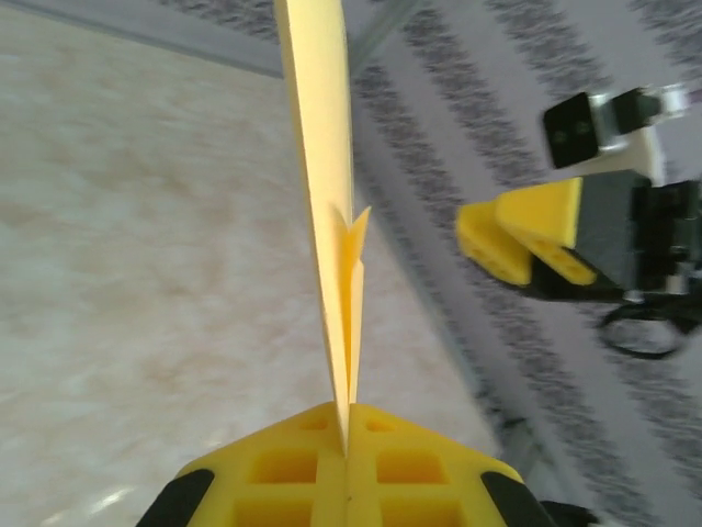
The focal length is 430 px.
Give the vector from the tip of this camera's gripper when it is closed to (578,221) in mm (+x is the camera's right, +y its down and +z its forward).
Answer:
(105, -55, 100)

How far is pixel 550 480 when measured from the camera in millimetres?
695

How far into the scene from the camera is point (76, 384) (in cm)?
31.7

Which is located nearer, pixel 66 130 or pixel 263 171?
pixel 66 130

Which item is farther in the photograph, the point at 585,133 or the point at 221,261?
the point at 221,261

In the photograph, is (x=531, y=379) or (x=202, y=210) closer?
(x=202, y=210)

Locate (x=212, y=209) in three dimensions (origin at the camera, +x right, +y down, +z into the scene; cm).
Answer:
(-15.0, -6.6, 49.1)

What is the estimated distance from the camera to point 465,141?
0.719 m

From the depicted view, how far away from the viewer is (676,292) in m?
0.209

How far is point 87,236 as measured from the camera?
1.234ft

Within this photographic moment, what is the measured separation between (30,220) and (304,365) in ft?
0.939

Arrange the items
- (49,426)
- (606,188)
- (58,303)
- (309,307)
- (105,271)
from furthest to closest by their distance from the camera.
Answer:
(309,307), (105,271), (58,303), (49,426), (606,188)

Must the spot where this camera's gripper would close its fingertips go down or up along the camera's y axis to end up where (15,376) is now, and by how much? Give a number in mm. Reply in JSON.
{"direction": "down", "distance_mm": 41}

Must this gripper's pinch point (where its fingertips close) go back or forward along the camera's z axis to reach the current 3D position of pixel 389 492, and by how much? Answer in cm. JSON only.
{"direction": "back", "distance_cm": 3.5}

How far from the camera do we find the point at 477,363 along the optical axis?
770 mm

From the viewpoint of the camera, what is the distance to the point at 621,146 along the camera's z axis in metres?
0.235

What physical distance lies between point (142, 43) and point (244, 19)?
0.168m

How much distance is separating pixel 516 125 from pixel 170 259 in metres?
0.546

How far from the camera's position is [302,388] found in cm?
45.5

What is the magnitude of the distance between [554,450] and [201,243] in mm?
655

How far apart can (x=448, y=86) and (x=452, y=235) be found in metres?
0.252

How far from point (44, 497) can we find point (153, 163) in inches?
12.70

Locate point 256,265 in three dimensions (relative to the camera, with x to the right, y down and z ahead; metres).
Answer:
(-0.100, -0.002, 0.495)

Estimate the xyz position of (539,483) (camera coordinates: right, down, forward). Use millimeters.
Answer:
(306, 339, 670)

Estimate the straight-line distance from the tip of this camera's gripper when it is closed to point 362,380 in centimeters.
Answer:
43.9

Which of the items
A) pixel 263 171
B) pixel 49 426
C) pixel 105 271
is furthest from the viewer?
pixel 263 171

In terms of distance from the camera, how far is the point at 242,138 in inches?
23.18
